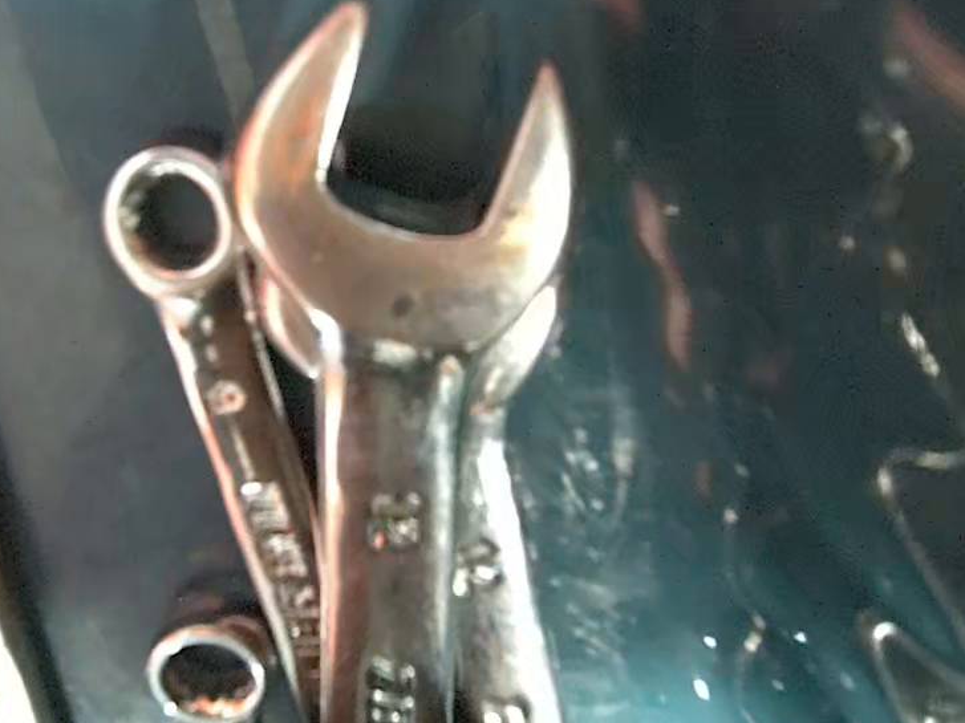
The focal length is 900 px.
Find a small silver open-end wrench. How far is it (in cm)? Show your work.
Pixel: (203, 312)
Edges: (150, 148), (299, 702)
Size in the image = √((299 − 150)² + (702 − 148)²) = 574 px
Physical size ≈ 5.5 cm
Distance from the camera = focal length × physical size ÷ size in the image = 900 × 5.5 ÷ 574 = 8.6 cm
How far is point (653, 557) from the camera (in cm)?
9.2
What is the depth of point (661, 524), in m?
0.091
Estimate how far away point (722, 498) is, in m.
0.090
